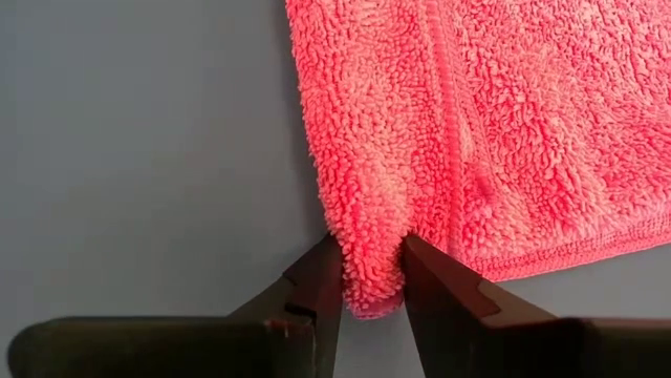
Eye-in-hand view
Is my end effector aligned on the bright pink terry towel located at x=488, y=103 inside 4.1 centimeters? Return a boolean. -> false
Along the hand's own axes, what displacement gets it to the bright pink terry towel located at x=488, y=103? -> 4.3 centimeters to the right, 4.2 centimeters up and 2.8 centimeters forward
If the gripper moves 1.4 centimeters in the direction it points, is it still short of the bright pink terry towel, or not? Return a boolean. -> true
